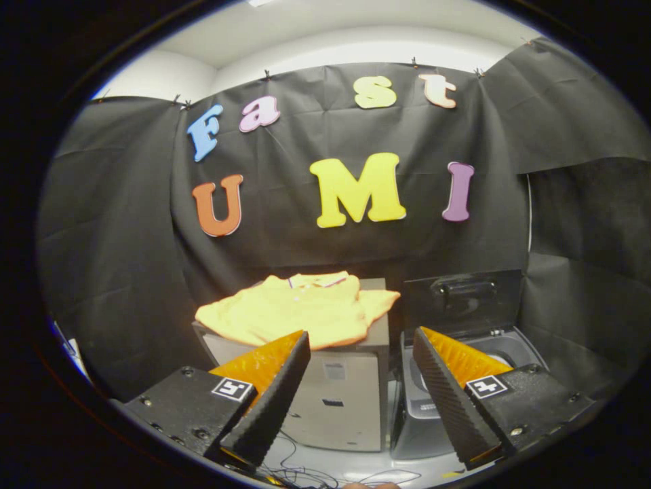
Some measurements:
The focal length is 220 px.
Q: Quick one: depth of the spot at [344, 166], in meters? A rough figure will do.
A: Approximately 0.78 meters.
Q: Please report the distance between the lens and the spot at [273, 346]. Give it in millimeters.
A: Approximately 121 millimeters.
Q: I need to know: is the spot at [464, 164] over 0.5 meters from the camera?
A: Yes.
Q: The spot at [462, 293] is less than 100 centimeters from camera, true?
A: Yes.
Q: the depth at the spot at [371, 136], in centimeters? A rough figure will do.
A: Approximately 74 centimeters.
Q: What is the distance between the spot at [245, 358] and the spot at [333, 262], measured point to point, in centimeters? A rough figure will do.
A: Approximately 78 centimeters.
